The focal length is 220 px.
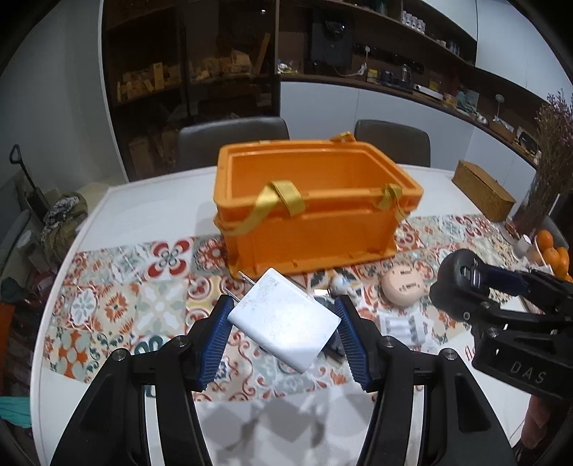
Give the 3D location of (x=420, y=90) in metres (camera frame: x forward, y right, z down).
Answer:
(1.036, 0.954, -1.073)

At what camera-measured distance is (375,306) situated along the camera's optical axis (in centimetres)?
30.5

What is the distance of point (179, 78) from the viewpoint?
0.761m

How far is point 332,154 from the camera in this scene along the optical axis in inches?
15.41

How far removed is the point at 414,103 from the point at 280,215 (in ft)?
4.169

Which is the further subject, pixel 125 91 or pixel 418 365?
pixel 125 91

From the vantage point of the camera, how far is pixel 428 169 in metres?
0.701

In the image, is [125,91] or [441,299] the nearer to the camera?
[441,299]

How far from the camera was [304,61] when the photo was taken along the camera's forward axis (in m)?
0.894

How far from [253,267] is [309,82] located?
894 millimetres

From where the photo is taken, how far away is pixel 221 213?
0.236 metres

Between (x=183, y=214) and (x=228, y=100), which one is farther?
(x=228, y=100)

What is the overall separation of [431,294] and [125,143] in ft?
4.414

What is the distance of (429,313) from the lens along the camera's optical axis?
0.290m

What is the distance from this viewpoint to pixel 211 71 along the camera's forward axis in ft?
2.661

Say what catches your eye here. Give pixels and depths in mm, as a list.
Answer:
- white battery holder (403, 328): 270 mm
- orange crate (315, 201): 247 mm
- white power adapter (285, 324): 98 mm

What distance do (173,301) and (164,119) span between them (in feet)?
4.428

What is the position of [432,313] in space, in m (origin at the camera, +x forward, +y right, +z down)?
(0.289, 0.245, 0.115)
